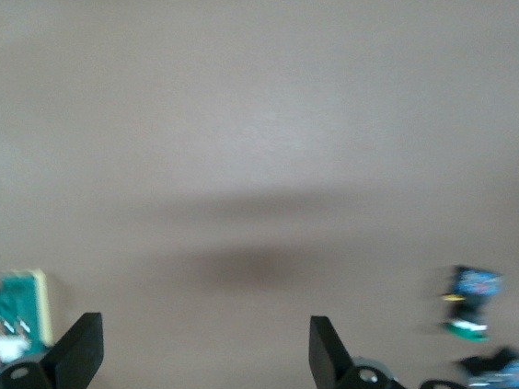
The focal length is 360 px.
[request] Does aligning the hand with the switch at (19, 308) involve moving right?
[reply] nope
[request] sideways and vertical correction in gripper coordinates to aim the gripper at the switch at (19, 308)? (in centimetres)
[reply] 24.4 centimetres to the left; 10.7 centimetres down
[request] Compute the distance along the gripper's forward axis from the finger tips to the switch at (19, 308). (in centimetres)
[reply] 25.3 centimetres
